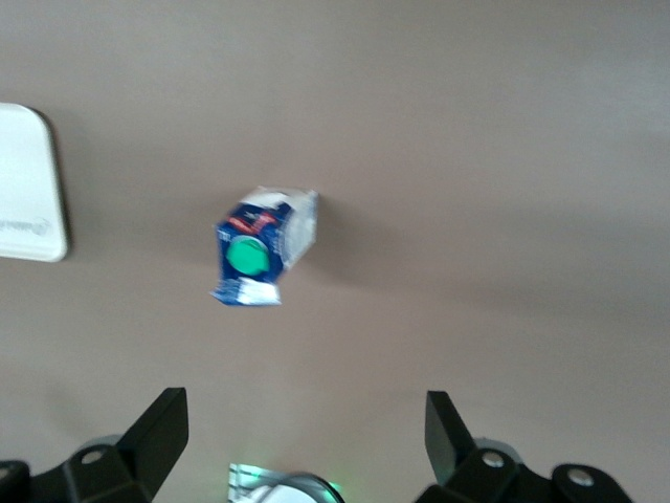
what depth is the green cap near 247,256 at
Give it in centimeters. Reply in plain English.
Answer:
The green cap near 247,256 is at a depth of 36.0 cm.
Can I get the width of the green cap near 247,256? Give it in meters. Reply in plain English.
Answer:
Side to side, the width of the green cap near 247,256 is about 0.039 m.
